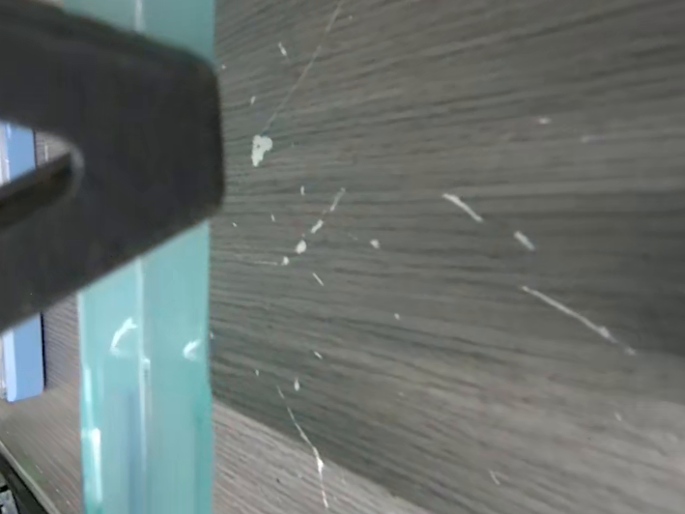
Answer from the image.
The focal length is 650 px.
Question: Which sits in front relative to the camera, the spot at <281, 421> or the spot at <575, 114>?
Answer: the spot at <575, 114>

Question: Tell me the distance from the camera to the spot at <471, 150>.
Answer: 134mm

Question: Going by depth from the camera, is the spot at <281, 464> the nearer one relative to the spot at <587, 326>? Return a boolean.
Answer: false

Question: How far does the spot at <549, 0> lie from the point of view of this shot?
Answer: 116mm

